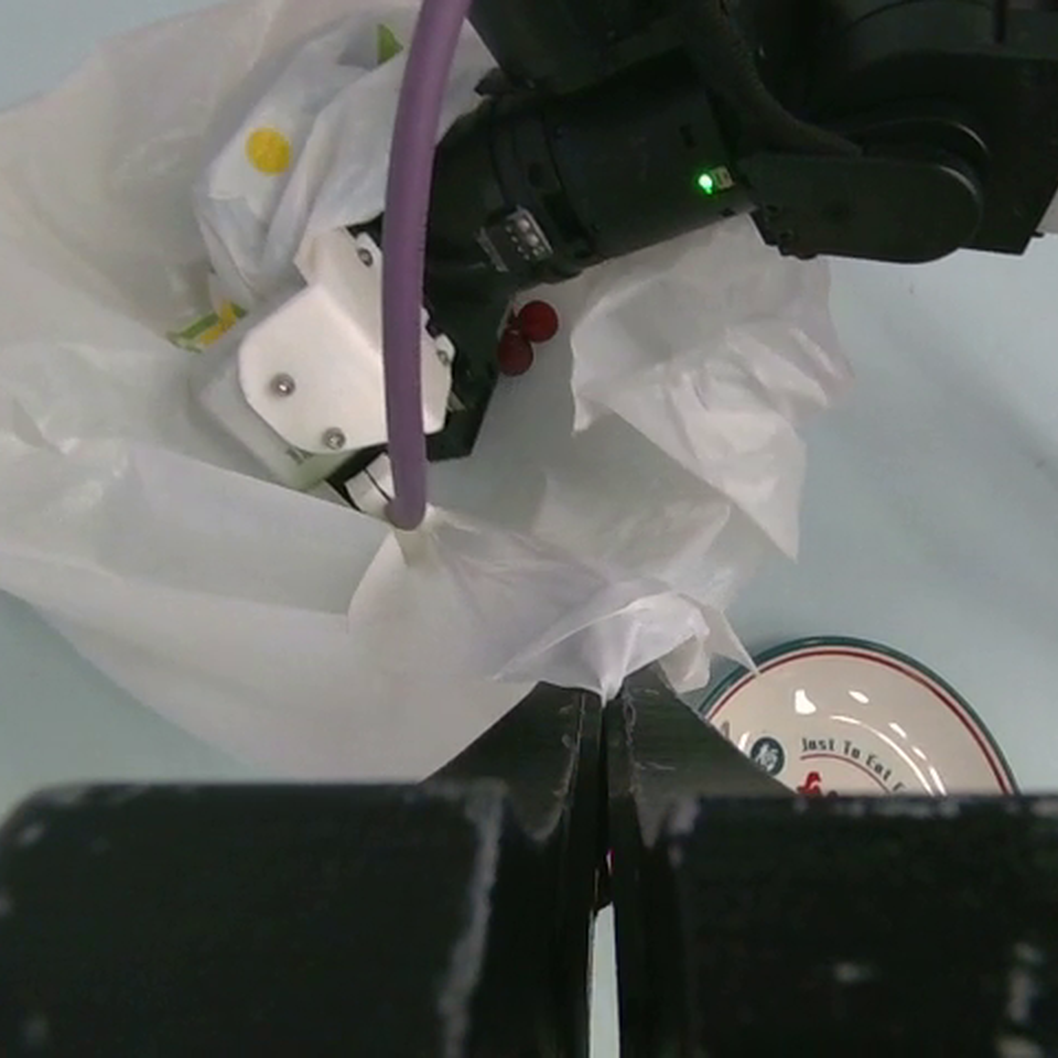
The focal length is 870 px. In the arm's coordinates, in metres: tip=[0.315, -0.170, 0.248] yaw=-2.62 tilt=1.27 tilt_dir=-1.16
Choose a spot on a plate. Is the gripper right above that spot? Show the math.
Plate: at (854, 717)
Going straight down, the gripper lands at: (433, 770)
Gap right in the image ≈ 0.203 m
Gap up in the image ≈ 0.030 m
Image right, in the arm's axes = (cos(yaw), sin(yaw)) = (cos(-2.62), sin(-2.62)) = (-0.867, -0.498)
Image up, in the arm's axes = (-sin(yaw), cos(yaw)) = (0.498, -0.867)
Move = gap right × image right + gap up × image up = 0.203 × (-0.867, -0.498) + 0.030 × (0.498, -0.867) = (-0.161, -0.127) m
Goal = tip + move = (0.315, -0.170) + (-0.161, -0.127) = (0.154, -0.297) m
Length of the move = √((-0.161)² + (-0.127)²) = 0.205 m
Lined up (within 0.02 m)? 0.205 ≥ 0.02, so no
